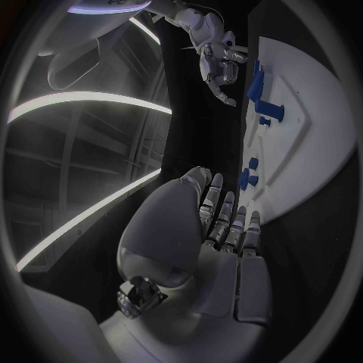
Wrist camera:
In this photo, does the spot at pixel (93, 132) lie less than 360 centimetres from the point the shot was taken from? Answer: Yep
